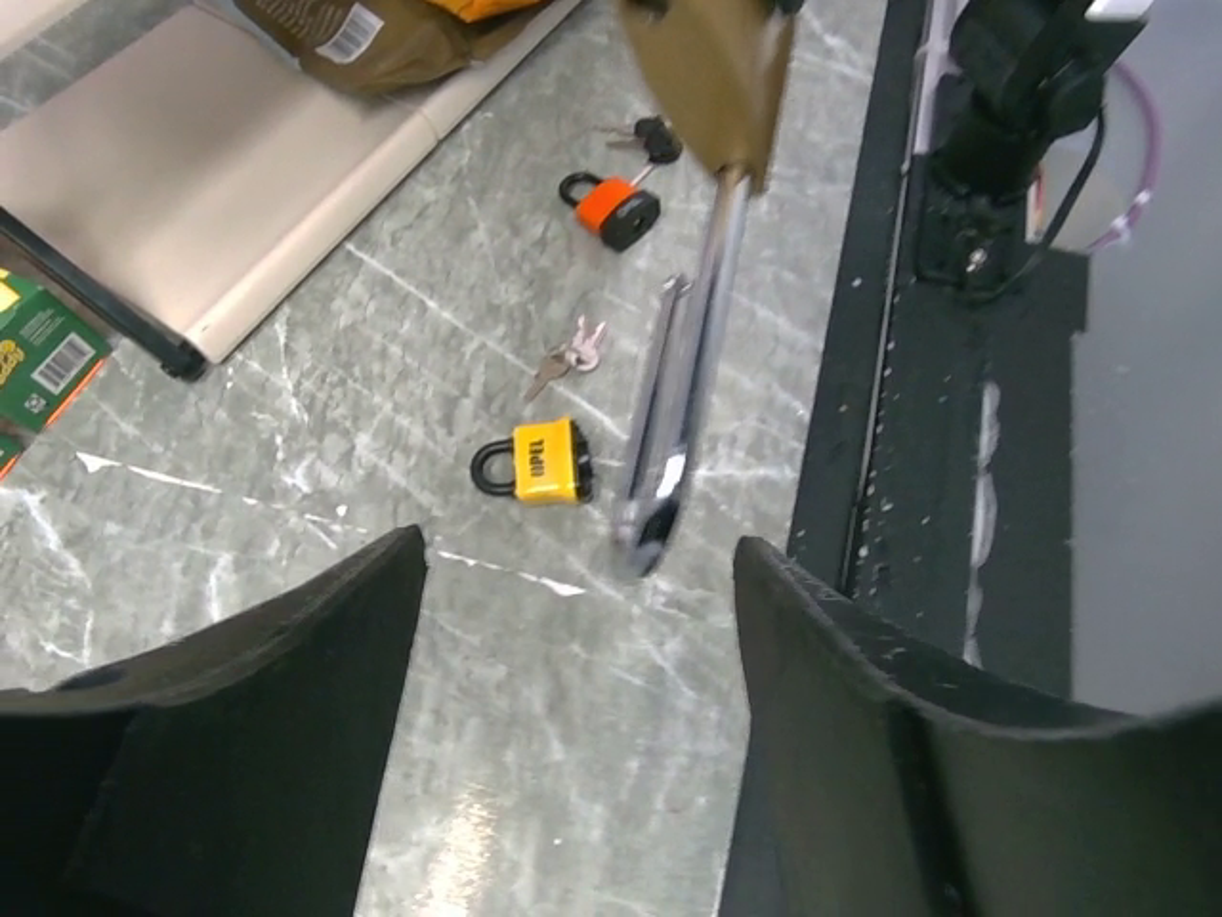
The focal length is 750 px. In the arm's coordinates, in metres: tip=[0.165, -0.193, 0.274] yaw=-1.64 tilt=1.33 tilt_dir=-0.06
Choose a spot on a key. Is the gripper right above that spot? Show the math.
Key: pixel (554, 367)
Going straight down, the gripper lands at: (618, 719)
Offset right in the image ≈ -0.041 m
Offset up in the image ≈ 0.213 m
Image right, in the arm's axes = (cos(yaw), sin(yaw)) = (cos(-1.64), sin(-1.64)) = (-0.069, -0.998)
Image up, in the arm's axes = (-sin(yaw), cos(yaw)) = (0.998, -0.069)
Move = offset right × image right + offset up × image up = -0.041 × (-0.069, -0.998) + 0.213 × (0.998, -0.069) = (0.215, 0.026) m
Target = tip + move = (0.165, -0.193) + (0.215, 0.026) = (0.380, -0.167) m
Distance to move = √(0.215² + 0.026²) = 0.217 m
Lined up (within 0.02 m)? 0.217 ≥ 0.02, so no
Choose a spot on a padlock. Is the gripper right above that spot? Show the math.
Padlock: pixel (554, 467)
Going straight down, the gripper lands at: (618, 719)
Offset right in the image ≈ -0.035 m
Offset up in the image ≈ 0.130 m
Image right, in the arm's axes = (cos(yaw), sin(yaw)) = (cos(-1.64), sin(-1.64)) = (-0.069, -0.998)
Image up, in the arm's axes = (-sin(yaw), cos(yaw)) = (0.998, -0.069)
Move = offset right × image right + offset up × image up = -0.035 × (-0.069, -0.998) + 0.130 × (0.998, -0.069) = (0.132, 0.026) m
Target = tip + move = (0.165, -0.193) + (0.132, 0.026) = (0.297, -0.167) m
Distance to move = √(0.132² + 0.026²) = 0.135 m
Lined up (within 0.02 m)? 0.135 ≥ 0.02, so no
